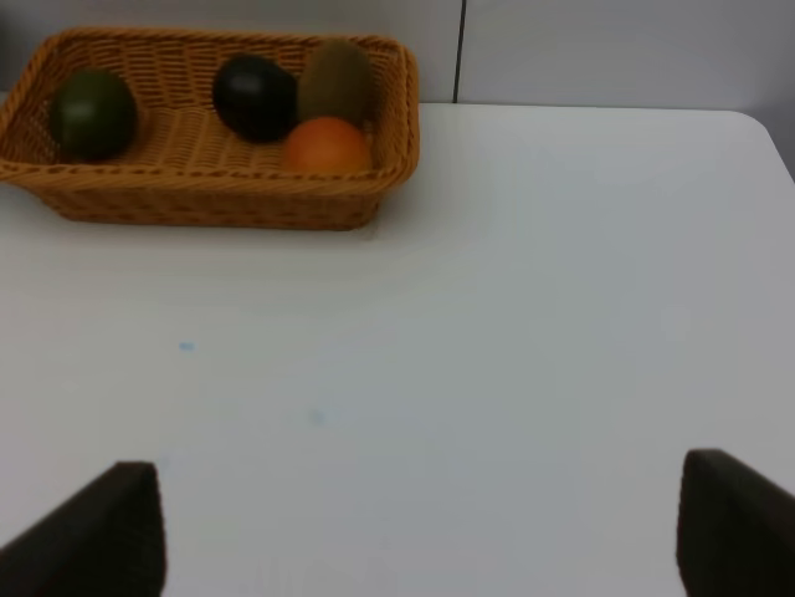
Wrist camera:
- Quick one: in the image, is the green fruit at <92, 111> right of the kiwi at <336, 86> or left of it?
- left
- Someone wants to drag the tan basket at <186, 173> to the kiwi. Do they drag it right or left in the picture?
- right
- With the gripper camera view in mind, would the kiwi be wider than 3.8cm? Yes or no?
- yes
